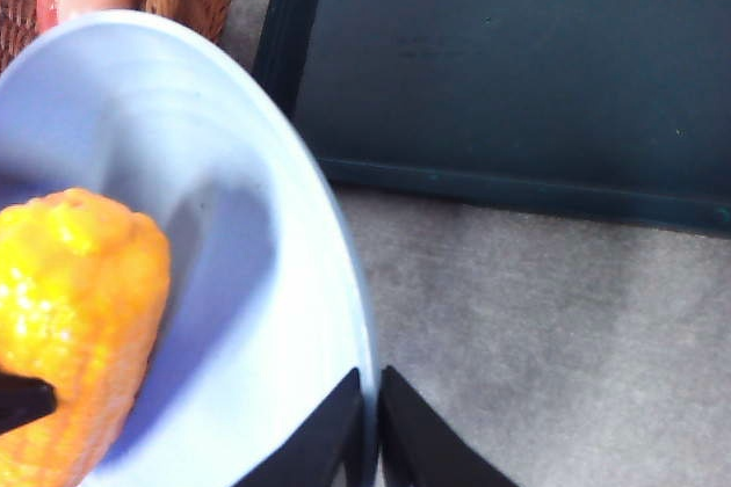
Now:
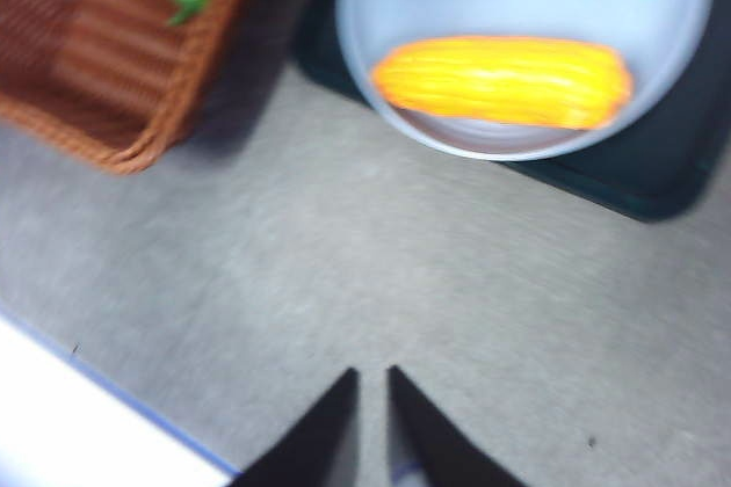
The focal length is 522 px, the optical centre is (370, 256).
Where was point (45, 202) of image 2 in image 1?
hidden
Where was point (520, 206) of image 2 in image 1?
[552, 261]
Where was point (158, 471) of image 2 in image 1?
out of view
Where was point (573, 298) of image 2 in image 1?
[677, 389]
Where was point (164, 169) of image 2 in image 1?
hidden
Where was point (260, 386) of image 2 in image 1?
out of view
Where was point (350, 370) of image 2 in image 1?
on the gripper
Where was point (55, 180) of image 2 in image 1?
hidden
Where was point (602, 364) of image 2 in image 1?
out of view
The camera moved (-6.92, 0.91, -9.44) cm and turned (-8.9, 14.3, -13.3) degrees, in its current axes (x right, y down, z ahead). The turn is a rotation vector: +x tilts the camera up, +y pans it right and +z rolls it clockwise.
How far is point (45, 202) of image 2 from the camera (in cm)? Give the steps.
Match in image 1: hidden, so can't triangulate
Depth by eye ≈ 39.7 cm
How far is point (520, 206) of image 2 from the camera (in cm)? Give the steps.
Match in image 1: (552, 261)
Lens distortion: small
Corrected for the turn = (552, 261) rotated by (8.9, -14.3, 13.3) degrees = (420, 207)
Parallax in x = 420 − 520 = -100 px
Pixels from centre = 420 − 370 = 50 px
Depth = (focal length × move right − pixels from centre × move ahead) / parallax = (522 × (-6.92) − 50 × (-9.44)) / (-100) = (-3612.24 − (-472)) / (-100) = -3140.24 / (-100) = 31.4 cm
